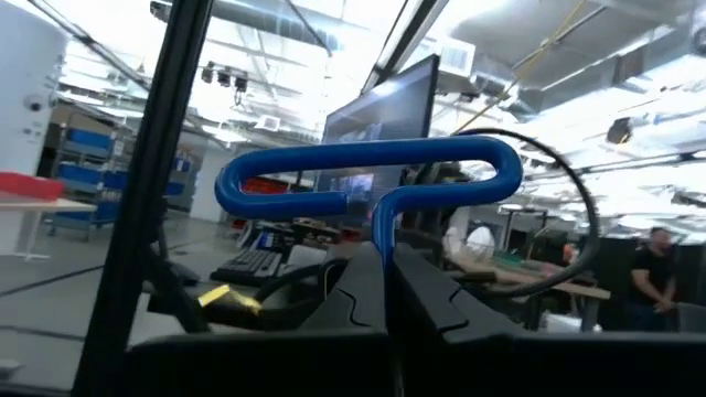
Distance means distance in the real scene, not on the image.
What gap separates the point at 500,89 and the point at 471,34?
2.209 ft

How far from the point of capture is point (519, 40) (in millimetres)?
3224

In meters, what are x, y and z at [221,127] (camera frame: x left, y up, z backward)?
(1.796, 0.954, -4.631)

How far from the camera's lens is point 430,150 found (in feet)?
0.377

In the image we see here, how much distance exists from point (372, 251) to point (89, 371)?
44.3cm

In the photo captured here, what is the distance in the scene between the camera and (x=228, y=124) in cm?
464.2

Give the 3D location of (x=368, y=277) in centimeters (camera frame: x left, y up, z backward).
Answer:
(-0.2, -1.7, -8.0)

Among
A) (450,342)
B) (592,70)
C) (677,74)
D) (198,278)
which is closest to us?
(450,342)

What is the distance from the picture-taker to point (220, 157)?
461.9cm

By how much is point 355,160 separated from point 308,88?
4.837 m

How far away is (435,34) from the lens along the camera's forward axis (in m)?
3.337

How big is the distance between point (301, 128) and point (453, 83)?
6.851 ft

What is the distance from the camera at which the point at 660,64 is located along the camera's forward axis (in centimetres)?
267.7

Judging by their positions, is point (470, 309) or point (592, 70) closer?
point (470, 309)

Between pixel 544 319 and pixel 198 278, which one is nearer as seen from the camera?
pixel 198 278

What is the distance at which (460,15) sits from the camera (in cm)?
307.1

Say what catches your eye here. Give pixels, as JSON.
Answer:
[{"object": "blue-handled hex key", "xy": [370, 182]}]

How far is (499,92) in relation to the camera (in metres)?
3.681
